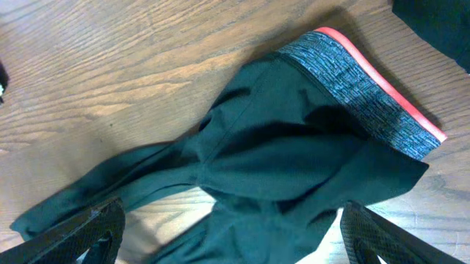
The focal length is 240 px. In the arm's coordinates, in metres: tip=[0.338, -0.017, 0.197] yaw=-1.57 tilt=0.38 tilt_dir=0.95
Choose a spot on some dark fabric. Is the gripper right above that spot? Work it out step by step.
Dark fabric: pixel (436, 17)
Spot straight below the gripper: (281, 134)
Offset right in the image ~ 0.122 m
Offset up in the image ~ 0.107 m
Image right, in the arm's axes = (cos(yaw), sin(yaw)) = (cos(-1.57), sin(-1.57)) = (0.001, -1.000)
Image up, in the arm's axes = (-sin(yaw), cos(yaw)) = (1.000, 0.001)
Move = offset right * image right + offset up * image up = 0.122 * (0.001, -1.000) + 0.107 * (1.000, 0.001) = (0.107, -0.122) m
Target = tip + move = (0.338, -0.017) + (0.107, -0.122) = (0.445, -0.139) m
Length of the move = sqrt(0.107**2 + (-0.122)**2) = 0.162 m
Lined up (within 0.02 m)? 0.162 >= 0.02, so no
